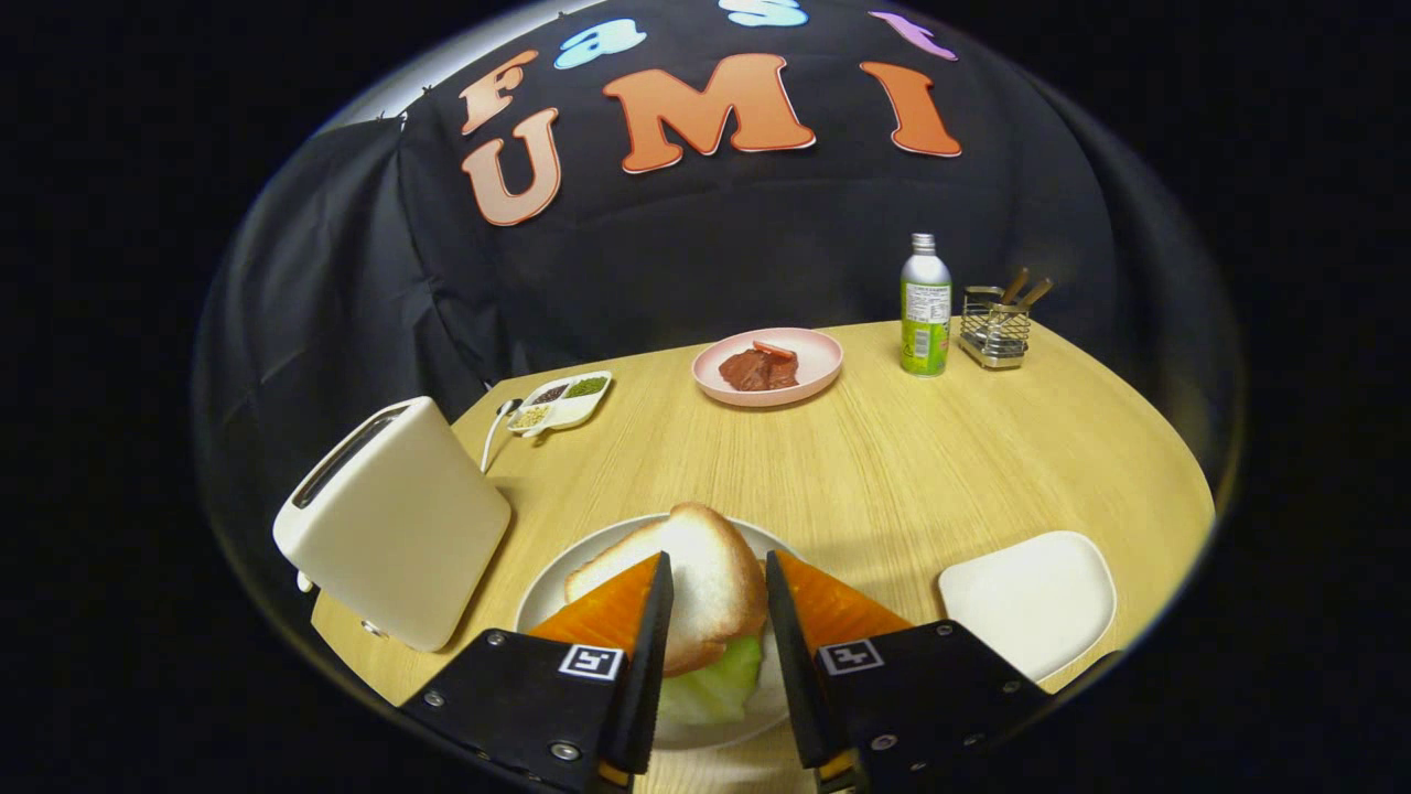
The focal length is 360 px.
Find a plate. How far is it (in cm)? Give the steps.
Location: (816, 345)
Opposite edges: (694, 376), (842, 358)
Span in pixels = √((842 − 694)² + (376 − 358)²) = 149 px
Real span ≈ 21.1 cm
Depth = focal length × real span ÷ span in pixels = 360 × 21.1 ÷ 149 = 51.0 cm
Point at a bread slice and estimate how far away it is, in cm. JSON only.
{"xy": [718, 577], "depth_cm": 13.5}
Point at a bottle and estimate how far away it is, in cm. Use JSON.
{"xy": [923, 274], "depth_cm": 34.3}
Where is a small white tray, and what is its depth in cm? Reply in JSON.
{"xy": [570, 409], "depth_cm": 49.4}
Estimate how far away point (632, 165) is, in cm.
54.0
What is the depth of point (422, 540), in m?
0.182
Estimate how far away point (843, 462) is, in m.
0.318
